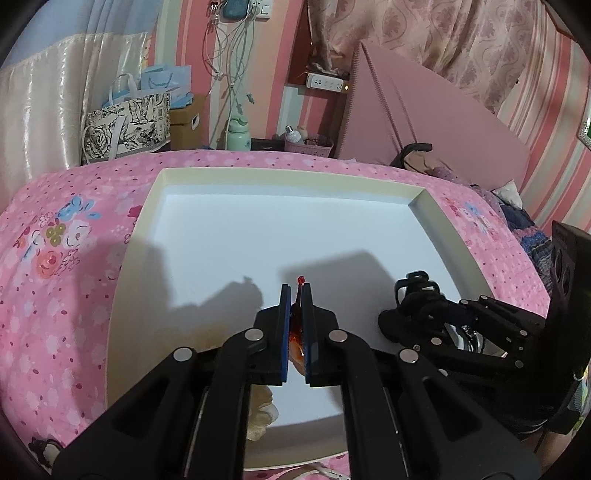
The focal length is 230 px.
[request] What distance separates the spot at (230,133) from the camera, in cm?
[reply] 81.0 cm
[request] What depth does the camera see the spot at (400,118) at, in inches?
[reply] 31.9 in
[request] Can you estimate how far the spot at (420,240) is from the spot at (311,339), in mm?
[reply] 236 mm
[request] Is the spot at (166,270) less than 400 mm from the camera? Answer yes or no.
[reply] yes
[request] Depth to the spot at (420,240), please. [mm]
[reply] 254 mm
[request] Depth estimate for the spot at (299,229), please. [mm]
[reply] 223 mm
